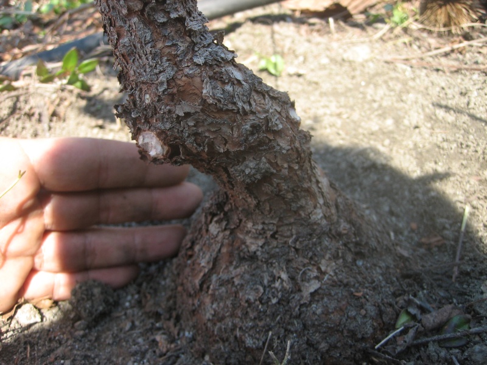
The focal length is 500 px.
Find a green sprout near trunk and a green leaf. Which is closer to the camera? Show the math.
Green sprout near trunk: pixel (68, 70), depth ~ 36.1 cm
Green leaf: pixel (455, 328), depth ~ 22.7 cm
Depths: 22.7 < 36.1
Closer: green leaf
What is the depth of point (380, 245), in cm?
26.1
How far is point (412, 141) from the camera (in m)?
0.317
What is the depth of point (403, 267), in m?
0.258
